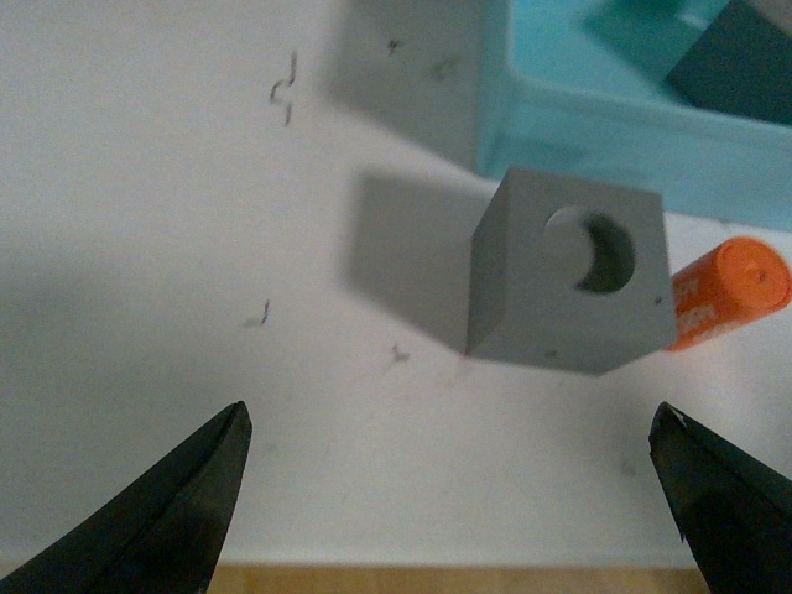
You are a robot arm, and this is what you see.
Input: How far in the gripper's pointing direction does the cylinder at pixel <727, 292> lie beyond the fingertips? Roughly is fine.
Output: 16 cm
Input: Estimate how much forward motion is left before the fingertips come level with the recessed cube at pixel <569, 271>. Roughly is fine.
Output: 16 cm
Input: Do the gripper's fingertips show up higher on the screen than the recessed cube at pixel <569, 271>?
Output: no
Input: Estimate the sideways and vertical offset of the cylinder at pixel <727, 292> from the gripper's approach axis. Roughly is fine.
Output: right: 17 cm, then down: 6 cm
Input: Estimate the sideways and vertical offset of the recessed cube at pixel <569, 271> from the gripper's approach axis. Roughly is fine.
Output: right: 9 cm, then down: 5 cm
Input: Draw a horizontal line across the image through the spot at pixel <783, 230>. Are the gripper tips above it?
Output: no
